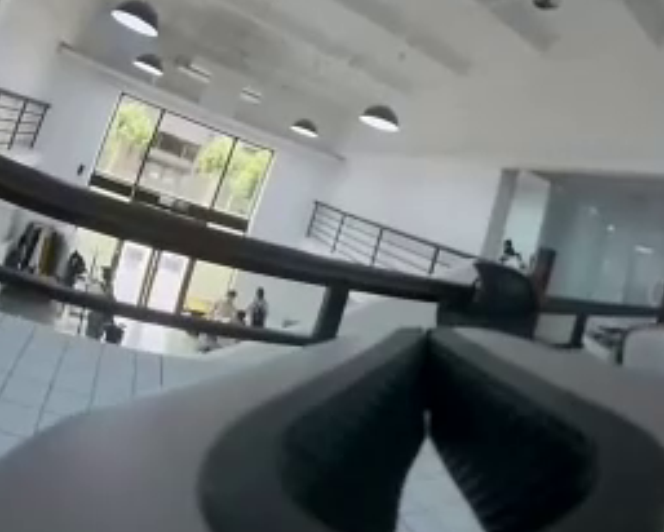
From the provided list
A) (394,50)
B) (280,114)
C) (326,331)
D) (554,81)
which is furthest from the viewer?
(280,114)

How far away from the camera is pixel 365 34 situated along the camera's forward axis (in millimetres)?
4684

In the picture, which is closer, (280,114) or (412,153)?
(412,153)

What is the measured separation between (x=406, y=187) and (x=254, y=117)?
2.802m

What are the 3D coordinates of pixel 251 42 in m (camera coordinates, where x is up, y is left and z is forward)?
(3.495, 1.437, 5.631)

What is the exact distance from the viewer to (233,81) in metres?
5.927

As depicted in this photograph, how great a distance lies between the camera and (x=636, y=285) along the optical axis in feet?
13.476

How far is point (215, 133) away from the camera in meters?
6.119

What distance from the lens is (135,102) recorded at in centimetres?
586.9

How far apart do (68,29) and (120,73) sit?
1.205 m

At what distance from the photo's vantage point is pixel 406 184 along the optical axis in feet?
18.337

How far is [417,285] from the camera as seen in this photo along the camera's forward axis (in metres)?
1.165

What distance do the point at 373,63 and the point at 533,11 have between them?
2810 mm

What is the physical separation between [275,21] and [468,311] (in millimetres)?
5235

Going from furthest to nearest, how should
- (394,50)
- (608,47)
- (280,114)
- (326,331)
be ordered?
(280,114)
(394,50)
(608,47)
(326,331)

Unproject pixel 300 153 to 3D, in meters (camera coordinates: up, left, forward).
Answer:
(1.809, 0.546, 6.287)

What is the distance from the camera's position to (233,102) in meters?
6.029

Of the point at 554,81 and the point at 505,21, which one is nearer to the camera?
the point at 505,21

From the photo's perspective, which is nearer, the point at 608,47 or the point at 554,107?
the point at 608,47

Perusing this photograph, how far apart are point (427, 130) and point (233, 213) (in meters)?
3.422

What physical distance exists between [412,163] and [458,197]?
102.9 centimetres

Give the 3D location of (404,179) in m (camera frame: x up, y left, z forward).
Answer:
(1.259, -1.061, 5.642)

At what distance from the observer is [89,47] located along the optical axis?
17.832 ft
